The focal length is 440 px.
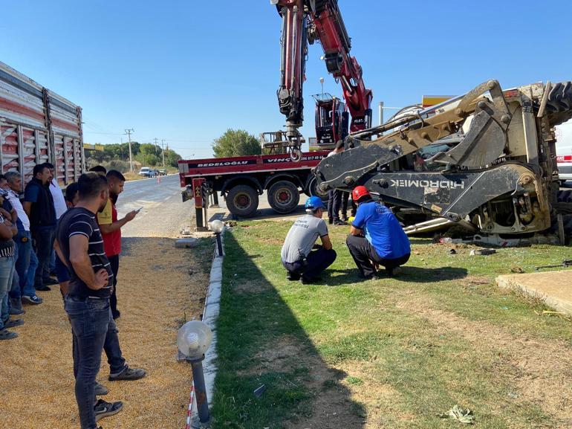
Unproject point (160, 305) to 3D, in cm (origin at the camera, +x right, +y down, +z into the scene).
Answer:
(-163, 117, 567)

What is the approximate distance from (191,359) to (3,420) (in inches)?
61.7

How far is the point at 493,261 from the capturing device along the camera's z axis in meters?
6.35

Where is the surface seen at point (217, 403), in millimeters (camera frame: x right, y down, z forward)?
(-473, 1299, 3021)

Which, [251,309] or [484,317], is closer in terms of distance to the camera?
[484,317]

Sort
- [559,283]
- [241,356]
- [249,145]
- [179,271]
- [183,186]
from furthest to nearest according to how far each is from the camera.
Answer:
[249,145] > [183,186] > [179,271] > [559,283] > [241,356]

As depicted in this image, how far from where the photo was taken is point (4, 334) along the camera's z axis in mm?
4504

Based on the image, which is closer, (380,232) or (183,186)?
(380,232)

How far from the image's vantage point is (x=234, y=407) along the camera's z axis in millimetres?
2982

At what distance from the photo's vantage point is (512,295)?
4.77m

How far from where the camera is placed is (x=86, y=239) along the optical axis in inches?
107

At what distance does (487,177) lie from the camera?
22.4 feet

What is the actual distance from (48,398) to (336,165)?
612 cm

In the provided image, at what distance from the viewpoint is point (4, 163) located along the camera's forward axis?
20.9ft

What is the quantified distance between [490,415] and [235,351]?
6.87ft

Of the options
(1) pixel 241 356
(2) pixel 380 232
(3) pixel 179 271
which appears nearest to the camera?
(1) pixel 241 356

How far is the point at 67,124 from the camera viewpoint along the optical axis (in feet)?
32.2

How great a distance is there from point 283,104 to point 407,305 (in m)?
6.66

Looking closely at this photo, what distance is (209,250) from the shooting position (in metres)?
8.71

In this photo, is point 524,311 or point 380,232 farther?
point 380,232

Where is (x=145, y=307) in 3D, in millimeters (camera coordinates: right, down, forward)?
(-1781, 1181, 5582)

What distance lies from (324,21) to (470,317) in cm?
1032

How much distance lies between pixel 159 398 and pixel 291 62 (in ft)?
28.3
